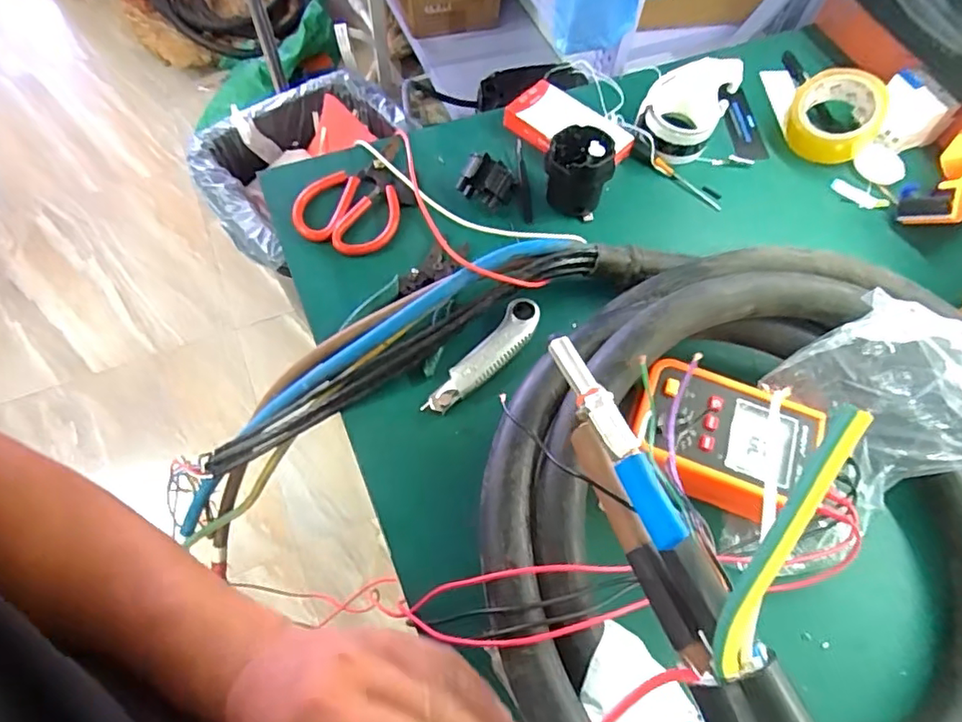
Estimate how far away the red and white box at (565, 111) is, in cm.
72.1
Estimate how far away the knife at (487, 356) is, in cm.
56.6
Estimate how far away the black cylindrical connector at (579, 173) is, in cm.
64.8
